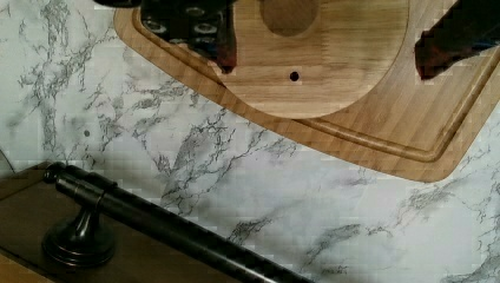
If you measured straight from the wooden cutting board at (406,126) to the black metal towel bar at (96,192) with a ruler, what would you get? 231 millimeters
